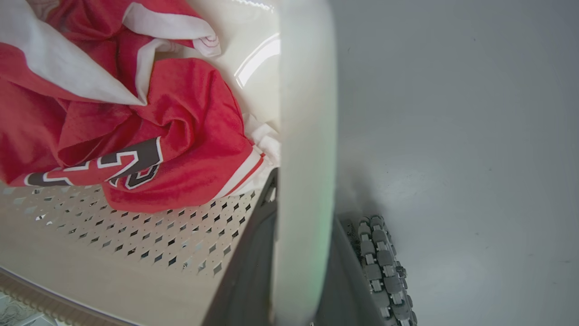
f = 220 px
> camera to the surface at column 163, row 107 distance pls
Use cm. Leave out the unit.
18
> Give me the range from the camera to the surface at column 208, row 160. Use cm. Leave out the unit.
19
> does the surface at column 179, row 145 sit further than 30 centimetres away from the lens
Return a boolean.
false
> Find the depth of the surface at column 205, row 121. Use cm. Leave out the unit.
19
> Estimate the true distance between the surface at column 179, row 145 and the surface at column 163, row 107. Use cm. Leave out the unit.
3
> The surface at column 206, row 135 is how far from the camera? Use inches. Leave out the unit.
8
